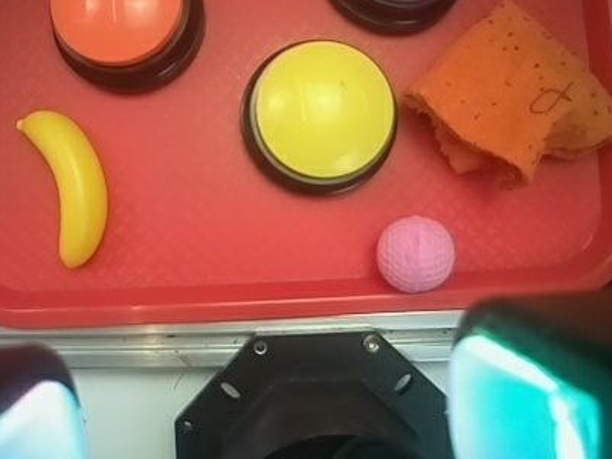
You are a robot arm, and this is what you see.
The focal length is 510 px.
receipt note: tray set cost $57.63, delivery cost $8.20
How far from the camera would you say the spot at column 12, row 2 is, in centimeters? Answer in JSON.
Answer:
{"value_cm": 27.0}
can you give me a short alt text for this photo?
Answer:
assorted bright objects on a red tray, seen from a gripper's camera.
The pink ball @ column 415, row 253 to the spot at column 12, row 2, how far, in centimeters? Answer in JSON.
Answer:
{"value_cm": 27.1}
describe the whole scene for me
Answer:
a red tray holds a yellow banana, a pink dimpled ball, a crumpled orange cloth and some round domed buttons with dark bases. below the tray there's a metal strip and a black bracket-like part. blurry dark and glowing teal shapes sit in the bottom corners.
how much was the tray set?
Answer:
$57.63
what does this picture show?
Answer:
it's a view from above of a red tray holding a few colorful items, with parts of a gripper at the bottom edge.
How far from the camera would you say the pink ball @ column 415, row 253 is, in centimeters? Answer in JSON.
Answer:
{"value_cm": 26.9}
